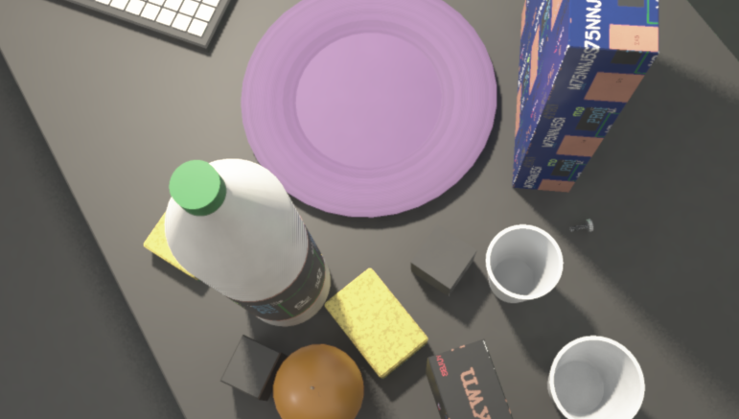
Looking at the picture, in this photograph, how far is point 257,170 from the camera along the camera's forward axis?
506 mm

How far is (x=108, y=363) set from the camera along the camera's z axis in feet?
4.55

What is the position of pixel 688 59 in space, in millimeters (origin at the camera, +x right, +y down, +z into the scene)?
(329, -154, 769)

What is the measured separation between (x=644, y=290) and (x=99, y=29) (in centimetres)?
63.6

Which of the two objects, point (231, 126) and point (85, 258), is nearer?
point (231, 126)

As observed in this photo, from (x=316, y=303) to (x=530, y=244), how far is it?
0.20 meters

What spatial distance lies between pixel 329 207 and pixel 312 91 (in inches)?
5.22

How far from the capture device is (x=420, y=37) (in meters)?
0.79

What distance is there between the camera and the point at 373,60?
787 mm

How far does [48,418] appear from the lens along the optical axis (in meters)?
1.36

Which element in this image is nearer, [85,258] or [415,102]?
[415,102]

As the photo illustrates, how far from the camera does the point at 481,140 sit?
74.3 cm

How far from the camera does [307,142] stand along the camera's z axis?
76.5cm

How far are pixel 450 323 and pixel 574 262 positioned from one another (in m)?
0.14

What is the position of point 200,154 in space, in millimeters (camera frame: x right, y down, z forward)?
(-176, -57, 774)

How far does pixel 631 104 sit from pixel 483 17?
179 millimetres

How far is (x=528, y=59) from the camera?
27.16 inches

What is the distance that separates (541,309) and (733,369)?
7.09 inches

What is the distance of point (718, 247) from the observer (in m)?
0.71

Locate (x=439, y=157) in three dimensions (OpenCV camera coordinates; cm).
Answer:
(7.0, -5.2, 74.5)
